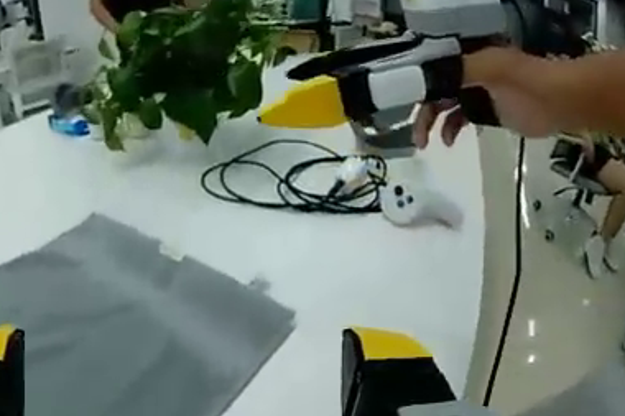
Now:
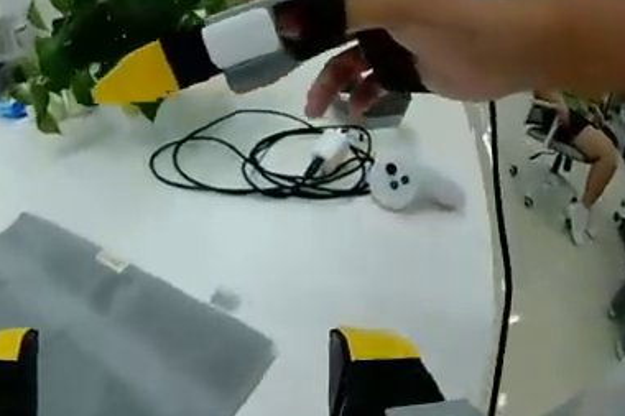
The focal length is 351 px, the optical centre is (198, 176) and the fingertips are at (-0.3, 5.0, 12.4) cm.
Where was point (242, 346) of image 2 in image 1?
[271, 316]
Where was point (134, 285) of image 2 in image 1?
[189, 270]
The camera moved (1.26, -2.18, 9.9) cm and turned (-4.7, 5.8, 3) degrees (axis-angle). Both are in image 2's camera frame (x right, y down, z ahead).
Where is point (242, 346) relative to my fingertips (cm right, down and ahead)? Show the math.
Same point in image 1: (271, 316)
Lens distortion: significant, but it mostly cancels in the depth
With the camera's turn undone = (271, 316) rotated by (4.7, -5.8, -3) degrees = (239, 279)
Parallax in y = 279 − 346 = -67 px
Pixels from centre = 279 − 176 = 103 px
Depth = (focal length × move down − pixels from centre × move ahead) / parallax = (351 × (-2.18) − 103 × 9.9) / (-67) = (-765.18 − 1019.7) / (-67) = -1784.88 / (-67) = 26.6 cm
Right of the camera ≈ 3.6 cm
Down from the camera ≈ 14.1 cm
From the fingertips = (right, down, depth) − fingertips = (3.6, 14.1, 26.6) − (-0.3, 5.0, 12.4) = (3.9, 9.1, 14.2) cm
Between the fingers? no
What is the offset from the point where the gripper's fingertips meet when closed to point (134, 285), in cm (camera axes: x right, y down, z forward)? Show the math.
Same point in image 1: (189, 270)
Lens distortion: small
With the camera's turn undone = (189, 270) rotated by (4.7, -5.8, -3) degrees = (158, 242)
Parallax in y = 242 − 285 = -43 px
Pixels from centre = 242 − 176 = 66 px
Depth = (focal length × move down − pixels from centre × move ahead) / parallax = (351 × (-2.18) − 66 × 9.9) / (-43) = (-765.18 − 653.4) / (-43) = -1418.58 / (-43) = 33.0 cm
Right of the camera ≈ -6.4 cm
Down from the camera ≈ 10.7 cm
From the fingertips = (right, down, depth) − fingertips = (-6.4, 10.7, 33.0) − (-0.3, 5.0, 12.4) = (-6.1, 5.7, 20.6) cm
Between the fingers? no
